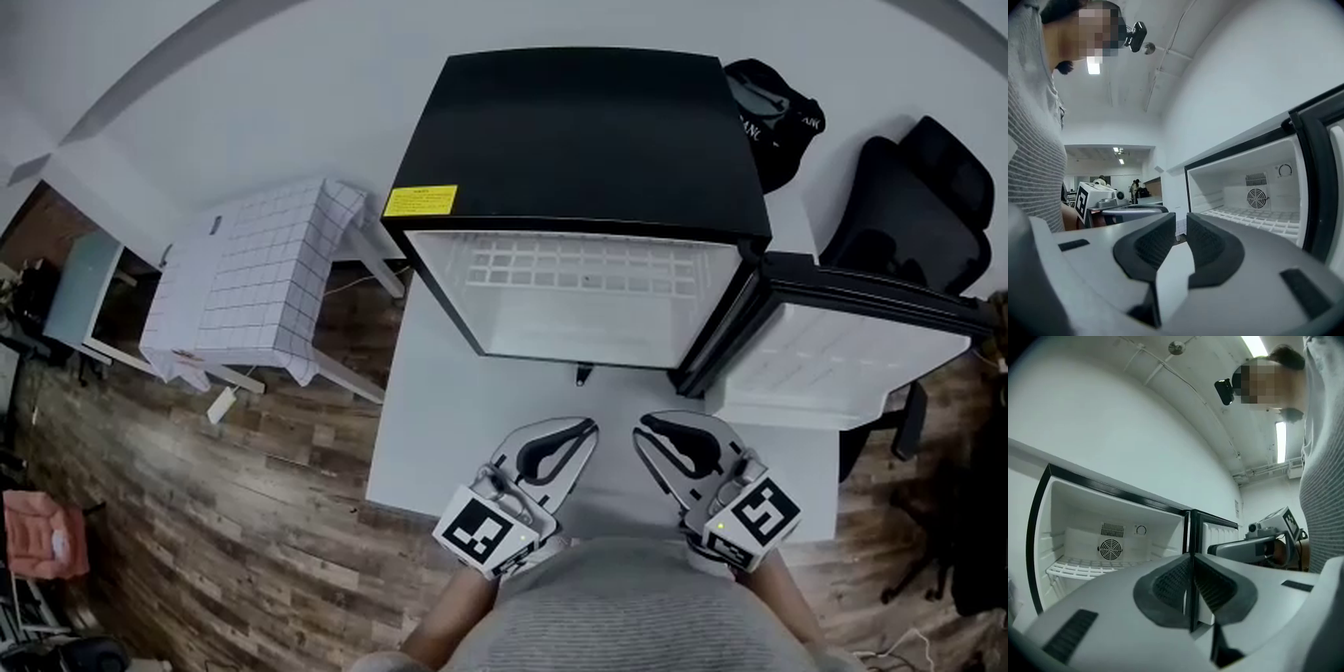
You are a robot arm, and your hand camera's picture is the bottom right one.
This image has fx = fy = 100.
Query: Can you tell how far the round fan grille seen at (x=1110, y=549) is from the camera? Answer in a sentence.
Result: Seen from the camera, the round fan grille seen at (x=1110, y=549) lies at a depth of 0.35 meters.
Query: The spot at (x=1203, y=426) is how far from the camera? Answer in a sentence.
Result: The distance between the lens and the spot at (x=1203, y=426) is 1.76 meters.
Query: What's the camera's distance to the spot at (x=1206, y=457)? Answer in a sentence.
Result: The camera depth at the spot at (x=1206, y=457) is 1.93 meters.
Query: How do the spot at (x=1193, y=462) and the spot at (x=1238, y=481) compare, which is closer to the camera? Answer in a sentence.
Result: Comparing the spot at (x=1193, y=462) and the spot at (x=1238, y=481), the smaller distance from the camera belongs to the spot at (x=1193, y=462).
